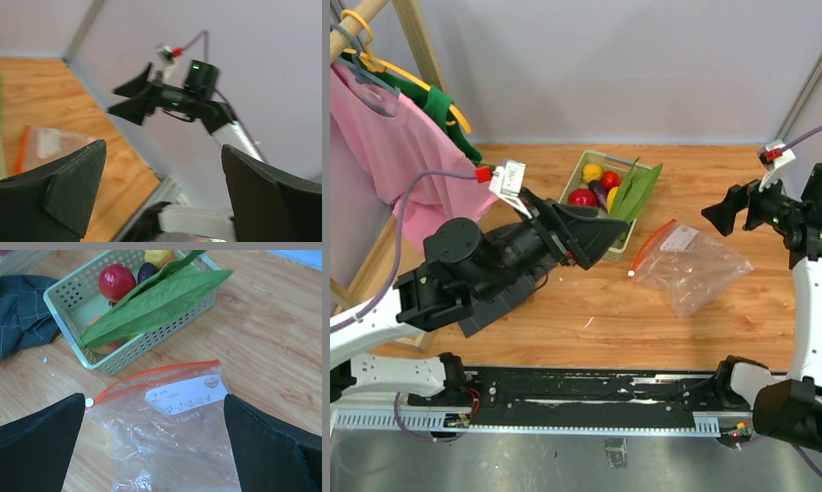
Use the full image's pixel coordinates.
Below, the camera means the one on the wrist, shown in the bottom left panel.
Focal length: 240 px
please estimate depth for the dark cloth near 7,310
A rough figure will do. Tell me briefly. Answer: Roughly 53 centimeters.
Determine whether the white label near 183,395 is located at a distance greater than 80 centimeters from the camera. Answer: No.
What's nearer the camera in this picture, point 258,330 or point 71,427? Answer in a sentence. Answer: Pretty sure it's point 71,427.
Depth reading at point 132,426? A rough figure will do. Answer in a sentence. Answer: It's roughly 38 centimeters from the lens.
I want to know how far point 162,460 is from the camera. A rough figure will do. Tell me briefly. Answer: Approximately 38 centimeters.
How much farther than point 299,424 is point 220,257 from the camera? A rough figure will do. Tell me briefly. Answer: Close to 14 centimeters.
